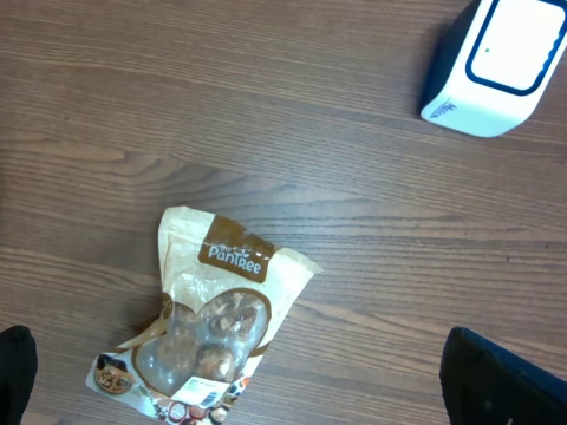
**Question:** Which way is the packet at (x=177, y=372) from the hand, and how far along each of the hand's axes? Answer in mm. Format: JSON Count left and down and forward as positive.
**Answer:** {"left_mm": 49, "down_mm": 201, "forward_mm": 170}

